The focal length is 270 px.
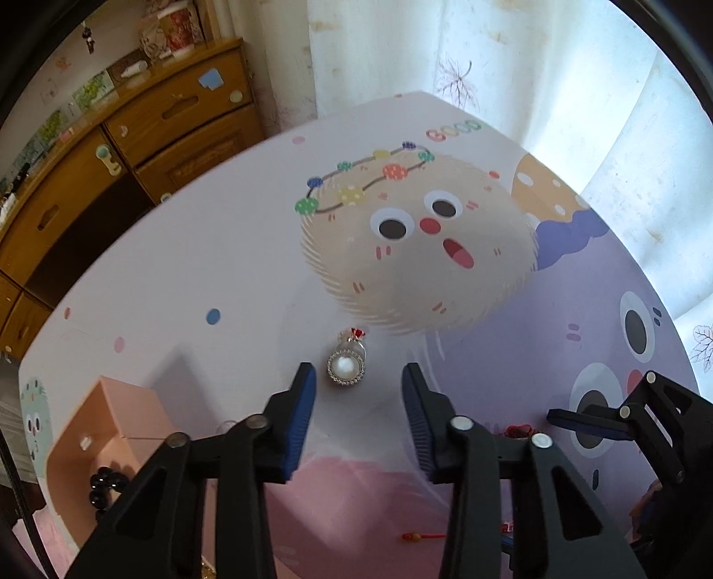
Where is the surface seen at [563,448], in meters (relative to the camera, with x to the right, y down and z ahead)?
(0.128, 0.091, 0.115)

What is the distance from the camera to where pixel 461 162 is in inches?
8.28

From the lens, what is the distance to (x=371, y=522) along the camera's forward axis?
0.353 ft

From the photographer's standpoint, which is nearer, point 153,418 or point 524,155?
point 153,418

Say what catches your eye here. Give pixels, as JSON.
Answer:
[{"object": "white curtain", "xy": [535, 67]}, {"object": "small red-stone ring", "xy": [355, 335]}, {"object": "wooden dresser", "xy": [112, 147]}, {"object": "black bead bracelet", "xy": [105, 488]}, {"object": "pink jewelry box", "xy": [96, 428]}]

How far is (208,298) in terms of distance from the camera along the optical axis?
0.160 meters

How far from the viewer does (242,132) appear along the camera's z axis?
55.3 centimetres

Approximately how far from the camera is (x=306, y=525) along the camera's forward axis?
0.350ft

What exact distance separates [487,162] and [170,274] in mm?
286

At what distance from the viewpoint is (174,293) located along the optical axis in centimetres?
16.2

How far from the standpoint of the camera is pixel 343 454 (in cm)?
12.4

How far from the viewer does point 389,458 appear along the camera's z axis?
0.402 feet

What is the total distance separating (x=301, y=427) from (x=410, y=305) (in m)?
0.095

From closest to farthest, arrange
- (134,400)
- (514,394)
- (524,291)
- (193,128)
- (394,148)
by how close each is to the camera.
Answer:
(134,400) < (514,394) < (524,291) < (394,148) < (193,128)

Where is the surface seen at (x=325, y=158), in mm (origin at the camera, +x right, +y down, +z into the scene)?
(-25, -123, 212)

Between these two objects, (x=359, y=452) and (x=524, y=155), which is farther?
(x=524, y=155)

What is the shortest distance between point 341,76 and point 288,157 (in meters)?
0.188

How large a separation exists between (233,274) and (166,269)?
0.063m
